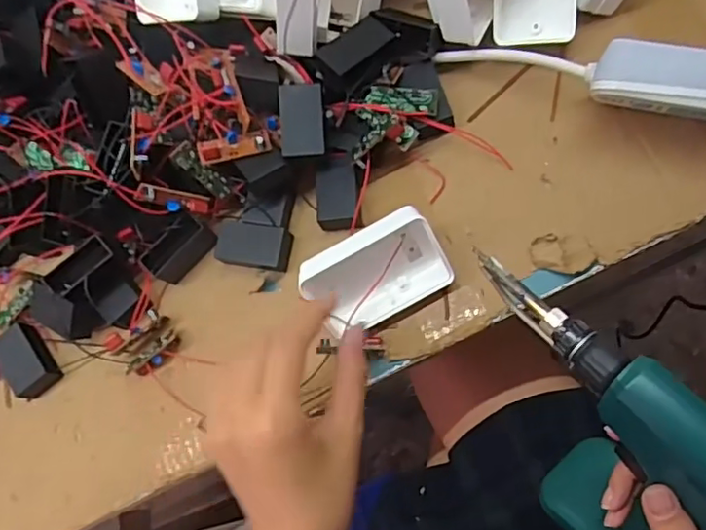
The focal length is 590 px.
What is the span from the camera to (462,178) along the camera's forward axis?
423 mm

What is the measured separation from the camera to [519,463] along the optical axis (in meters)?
0.461

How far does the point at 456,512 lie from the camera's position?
1.594ft

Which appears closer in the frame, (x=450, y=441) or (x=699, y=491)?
(x=699, y=491)

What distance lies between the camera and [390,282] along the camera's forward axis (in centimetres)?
40.8

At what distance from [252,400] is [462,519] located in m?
0.277

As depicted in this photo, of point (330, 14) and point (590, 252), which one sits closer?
point (590, 252)

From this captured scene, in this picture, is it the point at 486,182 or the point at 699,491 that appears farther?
the point at 486,182

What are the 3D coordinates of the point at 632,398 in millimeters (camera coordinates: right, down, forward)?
(125, 59, 244)

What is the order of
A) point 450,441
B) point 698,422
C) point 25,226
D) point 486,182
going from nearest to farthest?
point 698,422, point 486,182, point 25,226, point 450,441

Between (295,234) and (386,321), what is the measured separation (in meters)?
0.098

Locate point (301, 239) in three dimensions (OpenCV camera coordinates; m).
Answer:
(-0.033, -0.016, 0.446)

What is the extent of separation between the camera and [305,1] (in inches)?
16.30

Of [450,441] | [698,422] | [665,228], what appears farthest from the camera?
[450,441]

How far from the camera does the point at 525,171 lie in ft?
1.346

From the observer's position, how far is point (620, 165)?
1.279ft

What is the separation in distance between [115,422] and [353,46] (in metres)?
0.310

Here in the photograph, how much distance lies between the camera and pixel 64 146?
47.1 cm

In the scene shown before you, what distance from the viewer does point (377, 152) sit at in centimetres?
44.8

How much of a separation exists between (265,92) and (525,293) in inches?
10.23

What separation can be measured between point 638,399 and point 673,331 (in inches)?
37.18

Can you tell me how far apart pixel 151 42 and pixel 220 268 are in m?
0.169

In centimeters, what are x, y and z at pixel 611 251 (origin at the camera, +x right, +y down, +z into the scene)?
(17.2, -0.9, 37.5)
